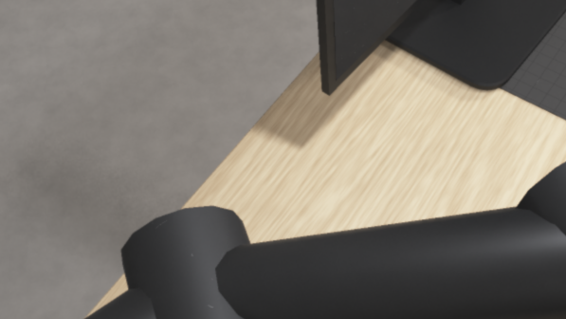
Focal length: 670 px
the surface at (558,186) z distance from camera ... 296 mm
the surface at (168,276) vs the surface at (382,99) closest ... the surface at (168,276)
farther target (the surface at (183,314), the surface at (429,124)) ... the surface at (429,124)
line length the surface at (382,99) to the surface at (183,314) ... 379 mm
